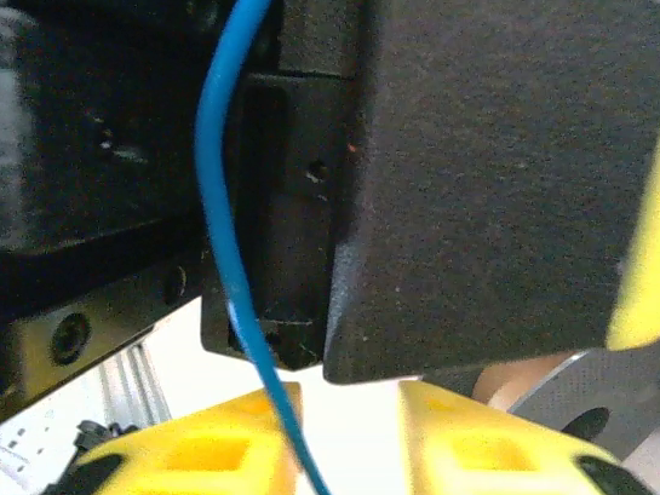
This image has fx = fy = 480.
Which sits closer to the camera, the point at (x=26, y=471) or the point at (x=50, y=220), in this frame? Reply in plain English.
The point at (x=50, y=220) sits closer.
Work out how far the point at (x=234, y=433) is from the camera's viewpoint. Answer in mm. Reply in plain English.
Approximately 72 millimeters.
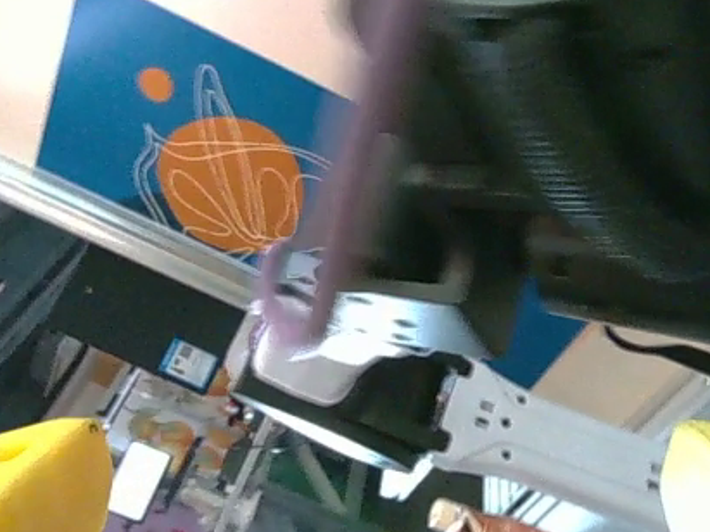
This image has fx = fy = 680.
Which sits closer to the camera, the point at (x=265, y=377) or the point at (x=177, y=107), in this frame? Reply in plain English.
The point at (x=265, y=377) sits closer.
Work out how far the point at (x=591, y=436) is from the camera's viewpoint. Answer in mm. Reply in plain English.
Approximately 417 millimeters.
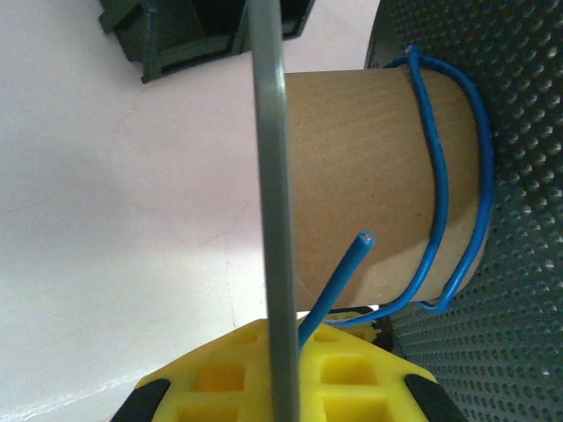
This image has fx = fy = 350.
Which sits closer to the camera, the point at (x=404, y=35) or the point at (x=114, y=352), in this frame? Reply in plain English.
The point at (x=404, y=35) sits closer.
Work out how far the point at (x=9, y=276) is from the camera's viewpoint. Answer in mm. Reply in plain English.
Approximately 253 millimeters.
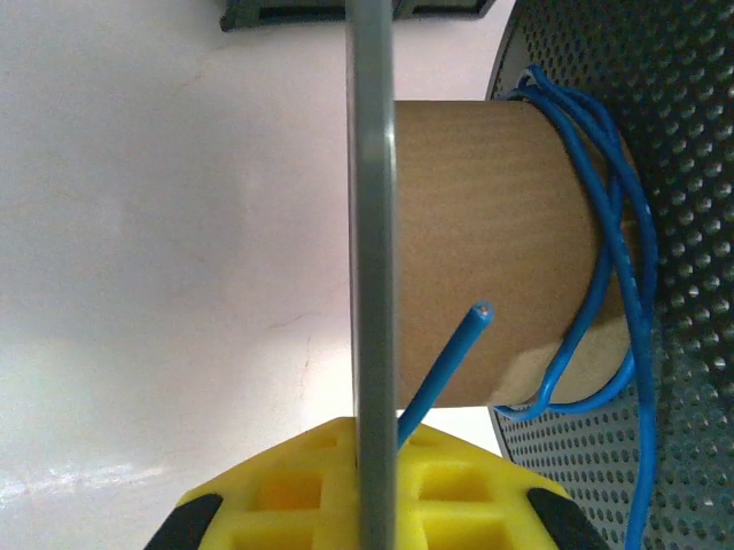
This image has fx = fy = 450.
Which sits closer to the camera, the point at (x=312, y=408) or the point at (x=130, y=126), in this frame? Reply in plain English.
The point at (x=130, y=126) sits closer.
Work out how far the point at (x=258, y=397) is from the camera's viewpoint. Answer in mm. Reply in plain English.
Approximately 286 millimeters.
